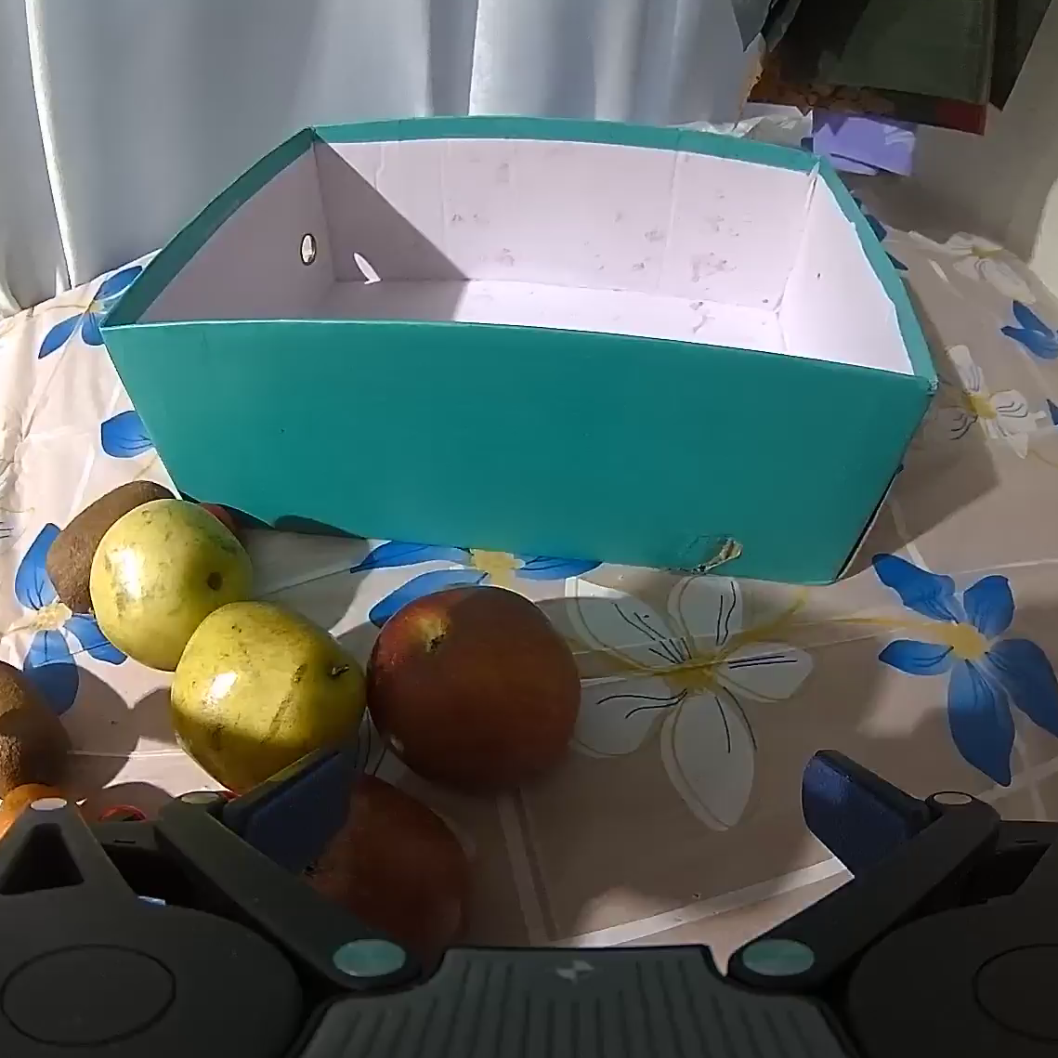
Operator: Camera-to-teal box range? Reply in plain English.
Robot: 18.7 centimetres.
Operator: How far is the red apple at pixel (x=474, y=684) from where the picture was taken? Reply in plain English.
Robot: 19.3 centimetres.
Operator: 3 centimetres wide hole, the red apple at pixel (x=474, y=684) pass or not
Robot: no
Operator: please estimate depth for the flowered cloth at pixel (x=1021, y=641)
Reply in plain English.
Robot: 26.4 centimetres or so.
